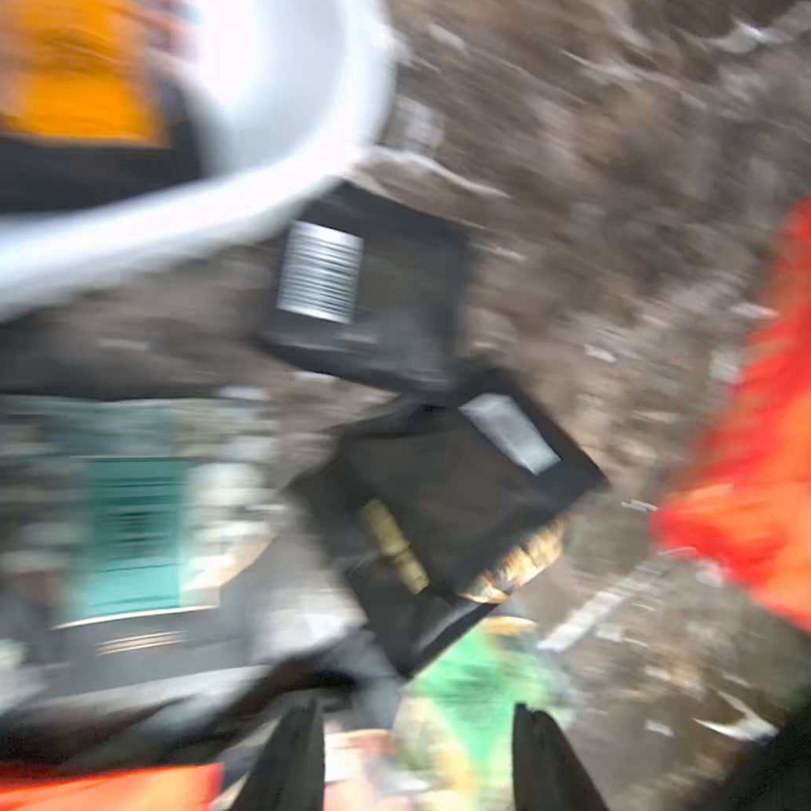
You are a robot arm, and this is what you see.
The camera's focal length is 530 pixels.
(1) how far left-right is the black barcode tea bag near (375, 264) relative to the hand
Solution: 2.4 centimeters left.
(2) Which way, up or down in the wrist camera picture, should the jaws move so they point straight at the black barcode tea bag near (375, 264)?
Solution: Up.
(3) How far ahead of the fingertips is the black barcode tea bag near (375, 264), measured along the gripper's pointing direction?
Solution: 16.1 centimeters.
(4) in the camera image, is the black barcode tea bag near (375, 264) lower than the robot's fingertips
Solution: No.
